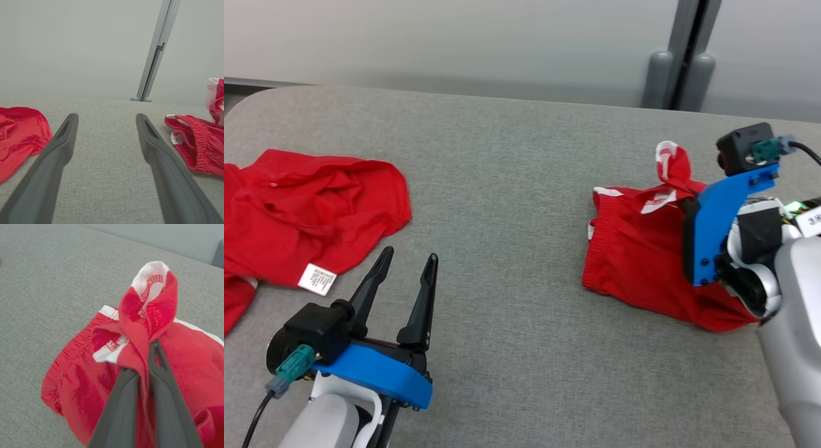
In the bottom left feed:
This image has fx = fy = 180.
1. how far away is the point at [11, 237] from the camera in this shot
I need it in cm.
38.6 centimeters
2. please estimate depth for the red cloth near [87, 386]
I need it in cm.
14.3 centimeters
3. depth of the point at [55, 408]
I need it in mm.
180 millimeters
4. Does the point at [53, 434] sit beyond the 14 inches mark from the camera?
no
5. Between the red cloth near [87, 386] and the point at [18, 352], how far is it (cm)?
14.0 centimeters
